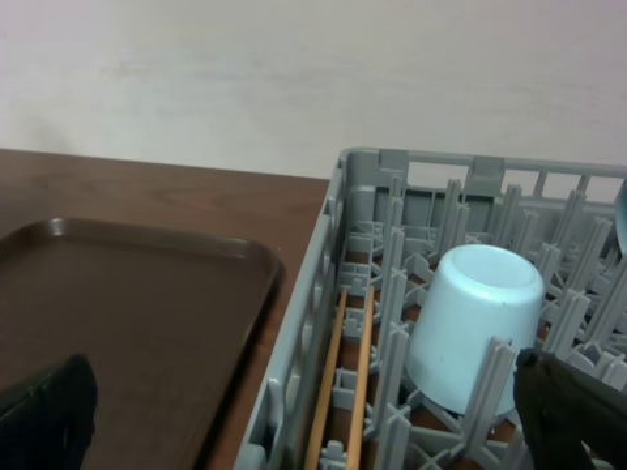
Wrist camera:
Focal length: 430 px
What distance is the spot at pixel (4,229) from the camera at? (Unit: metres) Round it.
0.48 m
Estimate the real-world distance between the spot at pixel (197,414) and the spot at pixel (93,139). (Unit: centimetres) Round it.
55 cm
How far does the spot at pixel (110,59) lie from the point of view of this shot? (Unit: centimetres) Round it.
60 cm
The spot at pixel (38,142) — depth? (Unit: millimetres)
694 mm
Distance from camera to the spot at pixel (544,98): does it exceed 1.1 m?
No
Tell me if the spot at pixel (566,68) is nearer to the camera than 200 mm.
No
